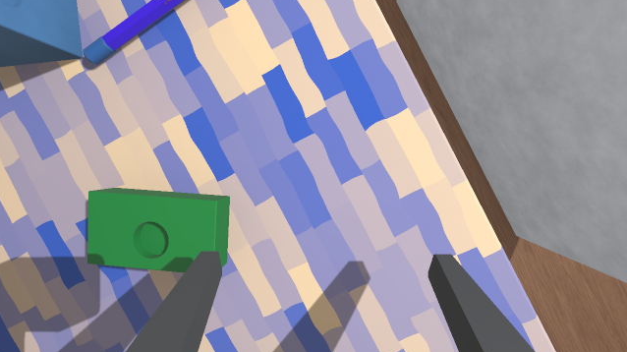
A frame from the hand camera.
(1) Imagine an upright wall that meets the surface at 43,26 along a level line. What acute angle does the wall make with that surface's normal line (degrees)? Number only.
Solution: 90
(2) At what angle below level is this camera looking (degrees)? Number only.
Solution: 85
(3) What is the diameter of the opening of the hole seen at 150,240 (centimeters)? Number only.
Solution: 2.0
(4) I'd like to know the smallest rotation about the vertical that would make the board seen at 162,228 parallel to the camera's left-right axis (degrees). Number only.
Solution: 4
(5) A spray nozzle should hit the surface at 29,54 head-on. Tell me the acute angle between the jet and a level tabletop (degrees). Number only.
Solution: 0
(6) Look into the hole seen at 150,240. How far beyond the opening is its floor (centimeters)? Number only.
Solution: 0.6
